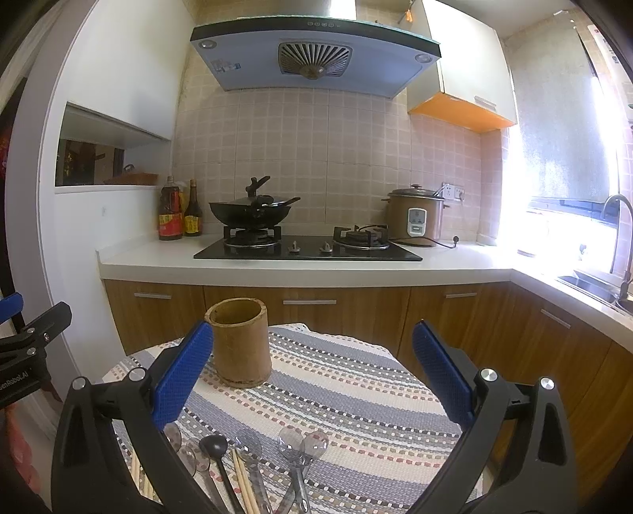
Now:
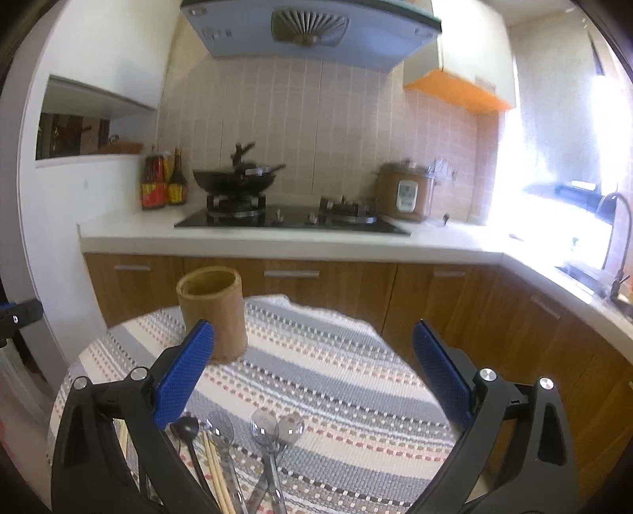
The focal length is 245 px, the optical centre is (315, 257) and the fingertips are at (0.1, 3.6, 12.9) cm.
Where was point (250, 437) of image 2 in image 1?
[278, 453]
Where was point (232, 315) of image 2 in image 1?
[257, 342]
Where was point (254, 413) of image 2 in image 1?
[281, 431]
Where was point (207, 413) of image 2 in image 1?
[235, 432]
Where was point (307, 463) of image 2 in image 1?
[331, 475]
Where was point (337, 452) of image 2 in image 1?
[359, 464]
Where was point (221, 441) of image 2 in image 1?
[250, 457]
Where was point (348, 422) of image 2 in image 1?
[369, 436]
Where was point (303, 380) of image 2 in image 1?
[326, 400]
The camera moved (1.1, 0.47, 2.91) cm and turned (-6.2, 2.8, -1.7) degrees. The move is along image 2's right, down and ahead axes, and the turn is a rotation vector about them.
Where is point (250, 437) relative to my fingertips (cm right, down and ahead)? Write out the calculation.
Same point in image 1: (278, 453)
Lens distortion: too large to triangulate
Estimated depth ~ 22.6 cm
Right of the camera ~ -7.7 cm
Down from the camera ~ 21.7 cm
From the fingertips = (right, down, depth) - fingertips = (-7.7, 21.7, 22.6) - (0.1, 3.6, 12.9) = (-7.8, 18.1, 9.7) cm
Between the fingers? no
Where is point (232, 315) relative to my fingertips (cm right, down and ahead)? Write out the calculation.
Same point in image 1: (257, 342)
Lens distortion: too large to triangulate
Estimated depth ~ 31.6 cm
Right of the camera ~ -11.4 cm
Down from the camera ~ 8.0 cm
From the fingertips = (right, down, depth) - fingertips = (-11.4, 8.0, 31.6) - (0.1, 3.6, 12.9) = (-11.5, 4.4, 18.7) cm
Between the fingers? no
